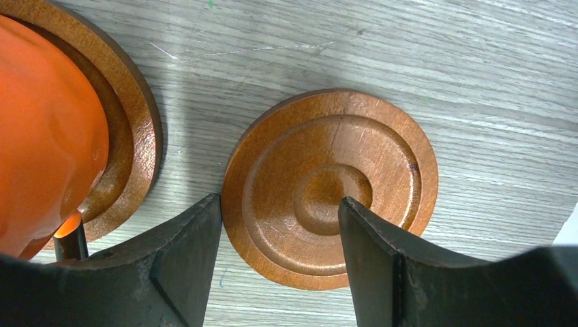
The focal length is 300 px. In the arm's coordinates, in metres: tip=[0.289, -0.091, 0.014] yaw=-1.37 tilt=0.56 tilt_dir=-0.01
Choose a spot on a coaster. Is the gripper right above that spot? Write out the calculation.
Coaster: pixel (334, 146)
Going straight down, the gripper lands at: (279, 202)
Gap right in the image ≈ 0.026 m
Gap up in the image ≈ 0.029 m
Image right, in the arm's axes = (cos(yaw), sin(yaw)) = (cos(-1.37), sin(-1.37)) = (0.199, -0.980)
Image up, in the arm's axes = (-sin(yaw), cos(yaw)) = (0.980, 0.199)
Move = gap right × image right + gap up × image up = 0.026 × (0.199, -0.980) + 0.029 × (0.980, 0.199) = (0.034, -0.020) m
Target = tip + move = (0.289, -0.091) + (0.034, -0.020) = (0.323, -0.111) m
Distance to move = √(0.034² + (-0.020)²) = 0.039 m
Lined up (within 0.02 m)? 0.039 ≥ 0.02, so no
